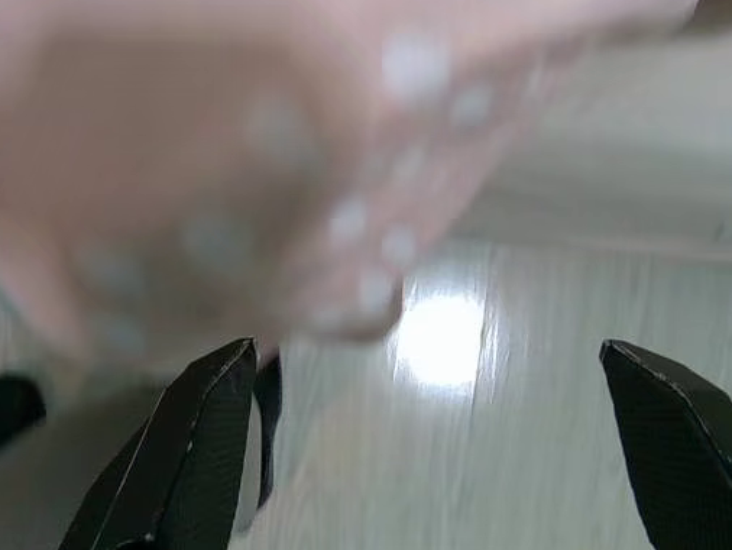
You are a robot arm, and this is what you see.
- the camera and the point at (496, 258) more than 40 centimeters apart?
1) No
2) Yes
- 2
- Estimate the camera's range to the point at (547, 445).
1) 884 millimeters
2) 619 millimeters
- 2
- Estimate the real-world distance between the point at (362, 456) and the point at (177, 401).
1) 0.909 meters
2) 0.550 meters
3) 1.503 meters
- 2
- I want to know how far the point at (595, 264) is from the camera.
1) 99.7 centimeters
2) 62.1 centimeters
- 2
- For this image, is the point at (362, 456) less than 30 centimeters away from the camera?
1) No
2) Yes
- 1
